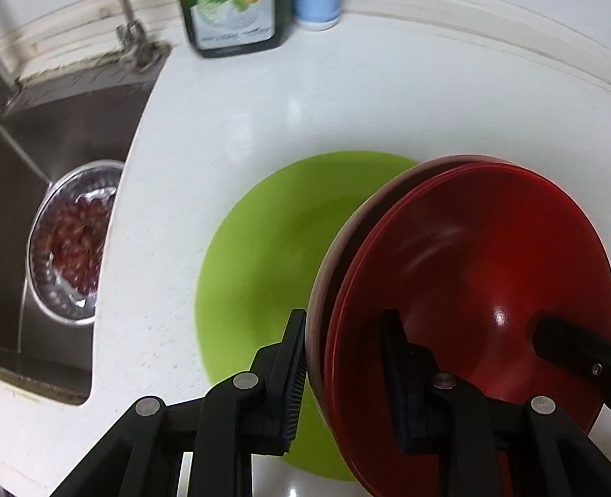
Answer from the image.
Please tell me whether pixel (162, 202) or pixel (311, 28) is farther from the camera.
Pixel (311, 28) is the farther one.
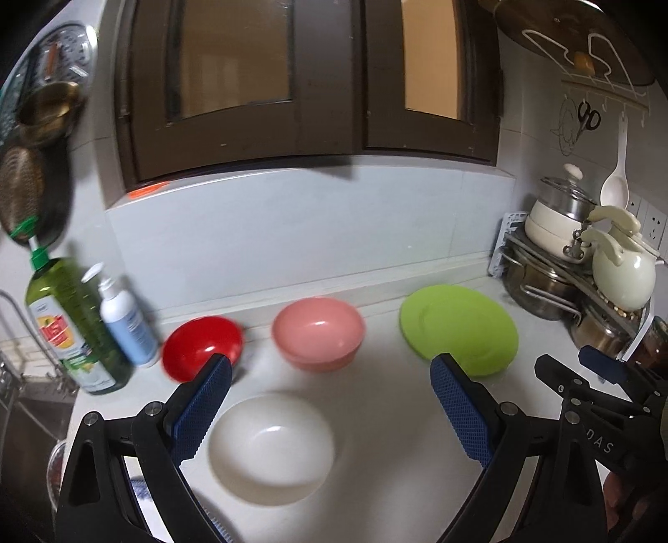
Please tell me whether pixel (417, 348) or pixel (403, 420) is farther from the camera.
Pixel (417, 348) is the farther one.
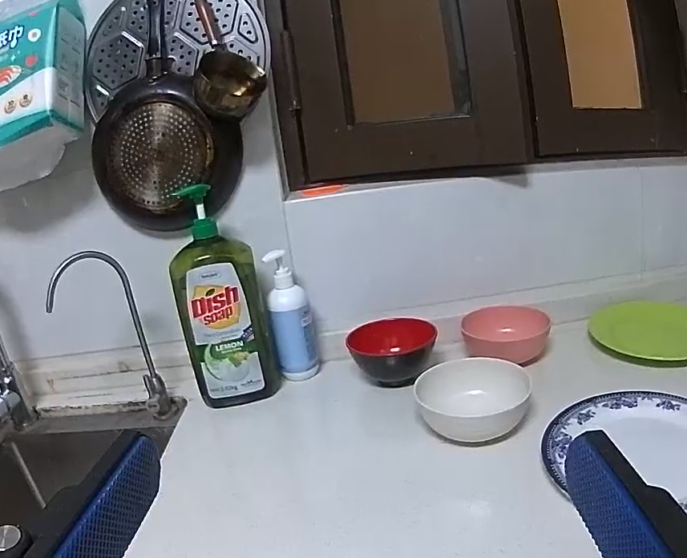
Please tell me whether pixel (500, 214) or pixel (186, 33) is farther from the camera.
Pixel (500, 214) is the farther one.
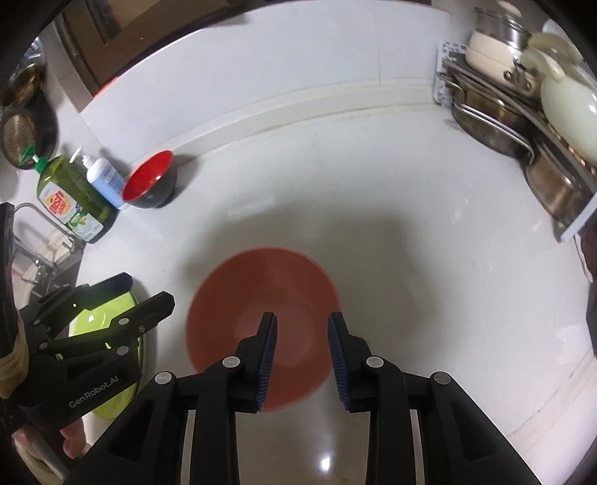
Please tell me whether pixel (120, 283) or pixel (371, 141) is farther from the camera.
Pixel (371, 141) is the farther one.
